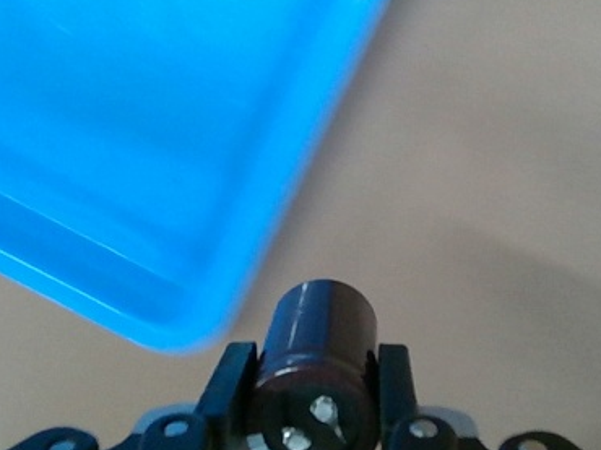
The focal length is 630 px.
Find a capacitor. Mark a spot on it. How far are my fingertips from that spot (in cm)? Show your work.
Where the fingertips would meet: at (314, 402), depth ≈ 16.4 cm
Capacitor: at (314, 384), depth ≈ 13.4 cm
Forward = object depth − fingertip depth = 13.4 − 16.4 = -3.0 cm
Right of the fingertips ≈ 0.2 cm
Down from the fingertips ≈ -1.6 cm
Total distance = √(forward² + right² + down²) = √((-3.0)² + 0.2² + (-1.6)²) = 3.4 cm
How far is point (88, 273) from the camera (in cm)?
32.9
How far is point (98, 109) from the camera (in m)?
0.324
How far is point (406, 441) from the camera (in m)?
0.114
